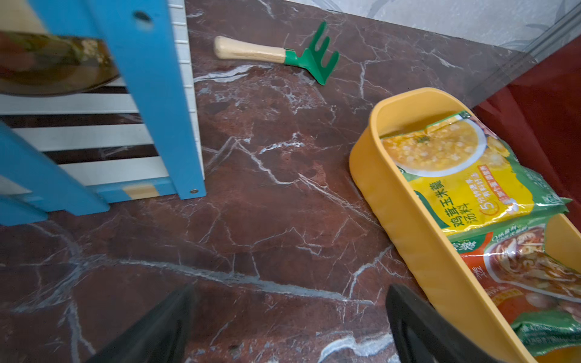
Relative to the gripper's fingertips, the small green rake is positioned 2.8 inches to the left, 4.3 inches up and 8.5 inches forward.
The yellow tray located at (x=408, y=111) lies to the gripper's right.
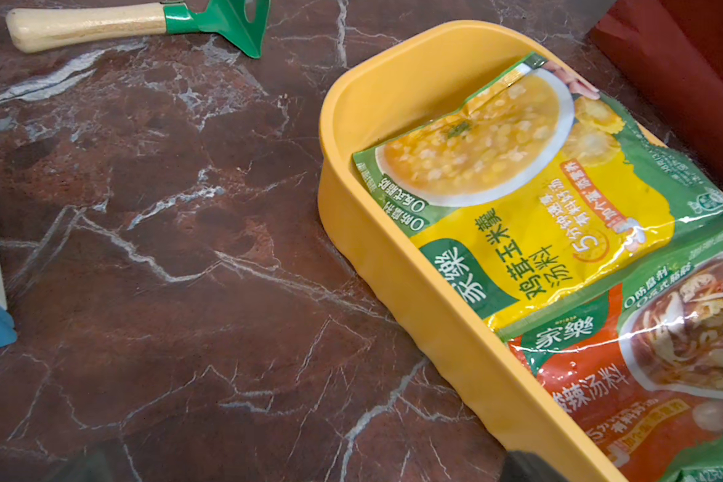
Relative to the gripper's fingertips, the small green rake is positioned 5.9 inches to the left, 3.2 inches up and 8.0 inches forward.
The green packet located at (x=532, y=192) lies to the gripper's right.
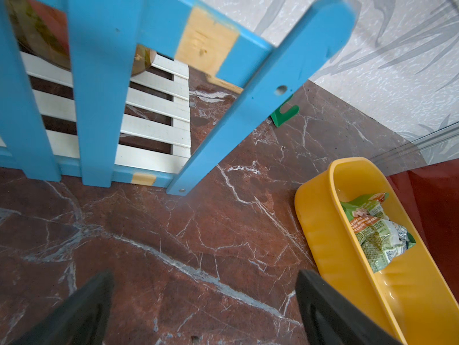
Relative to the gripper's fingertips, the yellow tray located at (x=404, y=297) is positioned 11.3 inches to the right, 7.3 inches down and 4.2 inches forward.
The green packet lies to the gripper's right.
